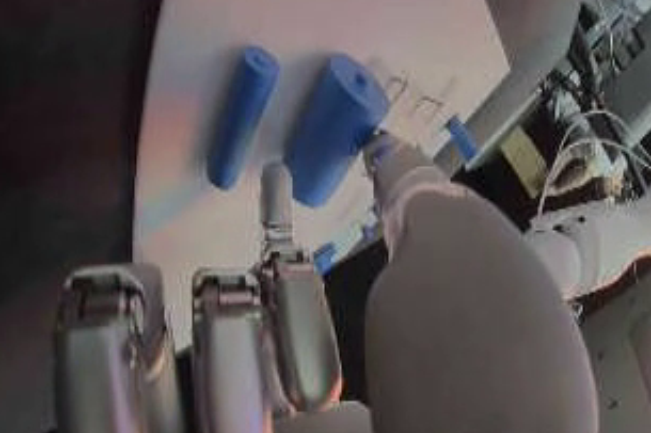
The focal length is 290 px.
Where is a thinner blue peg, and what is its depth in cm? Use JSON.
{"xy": [242, 114], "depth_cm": 9.5}
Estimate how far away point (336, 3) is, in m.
0.10
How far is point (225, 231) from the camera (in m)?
0.18
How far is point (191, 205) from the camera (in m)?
0.14
